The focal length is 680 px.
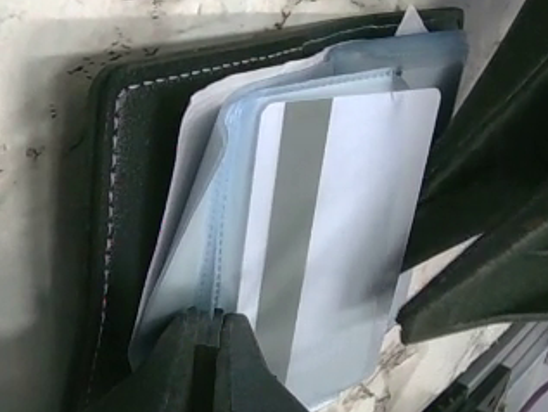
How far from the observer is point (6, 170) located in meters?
0.102

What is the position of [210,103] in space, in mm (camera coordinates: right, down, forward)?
(-12, -18, 122)

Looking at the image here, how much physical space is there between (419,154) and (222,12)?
6.7 cm

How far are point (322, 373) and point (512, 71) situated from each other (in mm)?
92

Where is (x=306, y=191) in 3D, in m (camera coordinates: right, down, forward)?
(0.007, -0.003, 0.150)

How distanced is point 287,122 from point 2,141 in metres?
0.058

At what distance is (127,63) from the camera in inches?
4.30

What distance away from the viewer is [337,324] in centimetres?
17.8

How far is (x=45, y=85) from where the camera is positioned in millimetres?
103

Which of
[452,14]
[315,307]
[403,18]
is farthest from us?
[452,14]

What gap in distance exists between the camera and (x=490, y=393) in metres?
0.498

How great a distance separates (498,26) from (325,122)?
15.0 cm

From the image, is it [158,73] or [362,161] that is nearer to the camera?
[158,73]

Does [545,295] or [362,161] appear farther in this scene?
[545,295]

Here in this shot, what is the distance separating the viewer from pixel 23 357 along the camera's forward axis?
0.117 meters

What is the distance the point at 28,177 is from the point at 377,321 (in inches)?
4.51

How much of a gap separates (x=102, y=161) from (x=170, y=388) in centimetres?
3.8

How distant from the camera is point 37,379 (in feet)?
0.397

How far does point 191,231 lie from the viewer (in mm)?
130

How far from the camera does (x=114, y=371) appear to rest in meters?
0.130

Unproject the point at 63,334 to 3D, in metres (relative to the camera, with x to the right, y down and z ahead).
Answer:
(-0.039, 0.024, 0.123)

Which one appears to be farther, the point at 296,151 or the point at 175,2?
the point at 296,151

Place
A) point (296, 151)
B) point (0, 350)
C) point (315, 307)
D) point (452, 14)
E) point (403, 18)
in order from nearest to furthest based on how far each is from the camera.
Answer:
point (0, 350) < point (296, 151) < point (315, 307) < point (403, 18) < point (452, 14)
